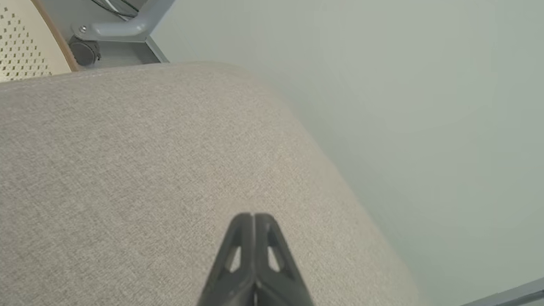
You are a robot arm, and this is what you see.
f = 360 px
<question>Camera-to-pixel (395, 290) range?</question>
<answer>The camera depth at pixel (395, 290) is 41.4 cm.</answer>
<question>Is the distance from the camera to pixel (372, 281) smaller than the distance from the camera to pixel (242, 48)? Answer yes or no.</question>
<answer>Yes.</answer>
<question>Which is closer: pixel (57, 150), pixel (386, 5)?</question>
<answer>Of pixel (57, 150) and pixel (386, 5), the camera is closer to pixel (57, 150).</answer>
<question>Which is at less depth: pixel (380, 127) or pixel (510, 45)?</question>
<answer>Measured from the camera, the closer of pixel (380, 127) and pixel (510, 45) is pixel (510, 45).</answer>
